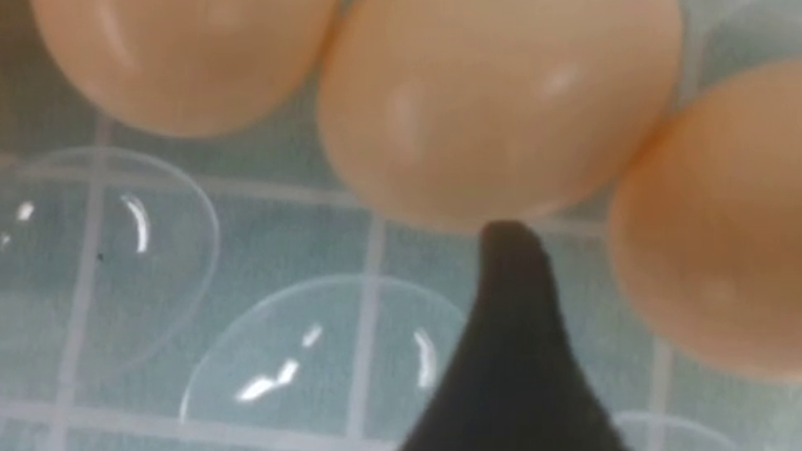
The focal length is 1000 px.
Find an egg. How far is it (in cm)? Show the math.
Pixel: (764, 212)
Endpoints: (760, 66), (760, 379)
Size in pixels = 379 − 66 = 313 px
True size ≈ 4.3 cm
Distance = focal length × true size / size in pixels = 1000 × 4.3 / 313 = 13.7 cm
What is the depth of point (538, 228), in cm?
16.7
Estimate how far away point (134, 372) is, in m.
0.171
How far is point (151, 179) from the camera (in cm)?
17.3
